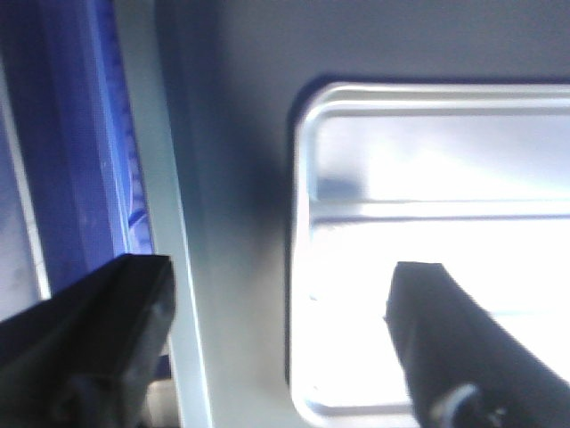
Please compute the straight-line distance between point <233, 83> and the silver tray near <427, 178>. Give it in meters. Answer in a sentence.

The silver tray near <427, 178> lies at a distance from point <233, 83> of about 0.078 meters.

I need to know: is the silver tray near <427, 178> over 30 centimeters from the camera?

No

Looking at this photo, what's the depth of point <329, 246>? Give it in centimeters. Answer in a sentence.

In this image, the depth of point <329, 246> is roughly 16.5 centimeters.

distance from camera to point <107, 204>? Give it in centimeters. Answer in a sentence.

In camera coordinates, point <107, 204> has a depth of 16.6 centimeters.

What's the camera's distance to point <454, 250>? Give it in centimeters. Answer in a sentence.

The depth of point <454, 250> is 16.7 centimeters.

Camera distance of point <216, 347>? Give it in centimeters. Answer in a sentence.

Relative to the camera, point <216, 347> sits at a depth of 18.2 centimeters.

